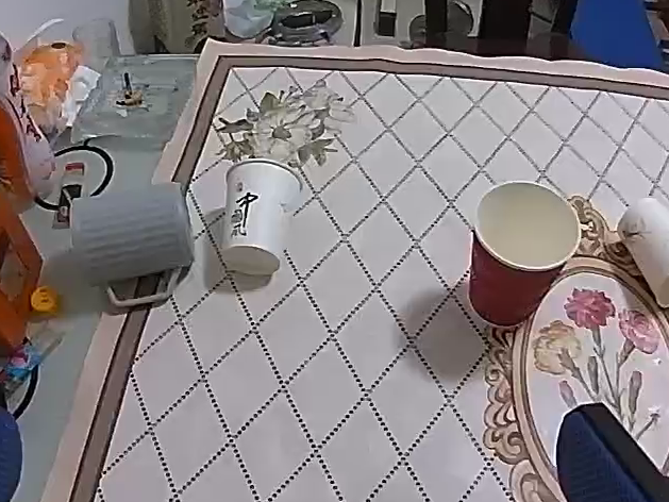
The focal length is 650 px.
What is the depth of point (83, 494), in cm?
47.2
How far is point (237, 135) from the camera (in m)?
0.730
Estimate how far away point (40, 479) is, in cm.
48.5
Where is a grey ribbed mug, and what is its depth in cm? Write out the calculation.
Location: (129, 236)
Opposite edges: (75, 256), (192, 238)
Apparent size = √((192 − 75)² + (256 − 238)²) = 118 px
Real size ≈ 10.5 cm
Depth = focal length × real size ÷ apparent size = 650 × 10.5 ÷ 118 = 57.8 cm
